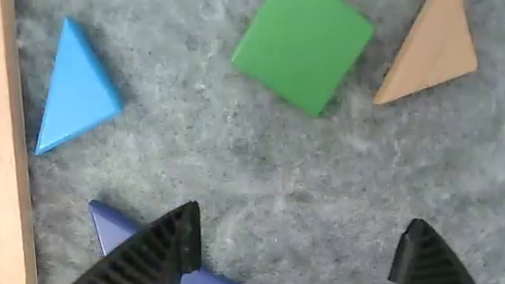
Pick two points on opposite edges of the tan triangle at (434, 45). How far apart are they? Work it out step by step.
Physical span: about 2.7 cm
Endpoints: (409, 32), (476, 67)
Span in pixels = sqrt((476 - 409)^2 + (67 - 32)^2) = 76 px
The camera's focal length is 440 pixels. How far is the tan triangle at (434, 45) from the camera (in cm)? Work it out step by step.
Depth = focal length * physical span / span in pixels = 440 * 2.7 / 76 = 15.6 cm
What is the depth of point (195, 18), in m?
0.15
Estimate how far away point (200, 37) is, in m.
0.16
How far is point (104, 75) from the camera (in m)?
0.15
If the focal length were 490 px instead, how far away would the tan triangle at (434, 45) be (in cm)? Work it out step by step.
Depth = focal length * physical span / span in pixels = 490 * 2.7 / 76 = 17.4 cm
